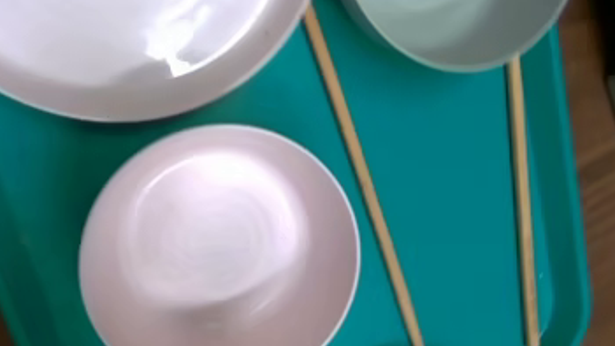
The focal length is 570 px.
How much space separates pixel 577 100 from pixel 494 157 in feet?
0.209

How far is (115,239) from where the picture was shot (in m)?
0.251

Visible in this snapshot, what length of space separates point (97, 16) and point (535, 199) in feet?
0.820

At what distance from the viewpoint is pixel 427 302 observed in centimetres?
31.9

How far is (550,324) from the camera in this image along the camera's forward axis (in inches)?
13.43

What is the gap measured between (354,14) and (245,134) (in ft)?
0.252

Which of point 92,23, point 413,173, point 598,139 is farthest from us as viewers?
point 598,139

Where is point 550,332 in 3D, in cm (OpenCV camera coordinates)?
(14.9, 9.8, 34.0)

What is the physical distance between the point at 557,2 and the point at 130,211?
0.217m

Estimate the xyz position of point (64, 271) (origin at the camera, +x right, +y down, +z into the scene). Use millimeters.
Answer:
(-116, 47, 268)

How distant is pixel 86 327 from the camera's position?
273mm

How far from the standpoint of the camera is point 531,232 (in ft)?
1.085

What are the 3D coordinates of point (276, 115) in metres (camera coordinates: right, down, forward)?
(-0.015, -0.028, 0.285)

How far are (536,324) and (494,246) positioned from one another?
0.057 meters

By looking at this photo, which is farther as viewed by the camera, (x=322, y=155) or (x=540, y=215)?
(x=540, y=215)

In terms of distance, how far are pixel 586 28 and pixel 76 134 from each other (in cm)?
28.0

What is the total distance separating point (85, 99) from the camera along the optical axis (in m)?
0.245

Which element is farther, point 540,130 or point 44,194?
point 540,130

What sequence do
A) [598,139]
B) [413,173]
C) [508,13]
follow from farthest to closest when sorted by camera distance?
[598,139]
[413,173]
[508,13]

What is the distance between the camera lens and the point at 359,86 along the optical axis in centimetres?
29.4

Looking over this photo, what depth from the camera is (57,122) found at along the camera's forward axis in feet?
0.856

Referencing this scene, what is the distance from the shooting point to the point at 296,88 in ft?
0.940

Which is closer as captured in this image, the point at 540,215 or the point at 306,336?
the point at 306,336
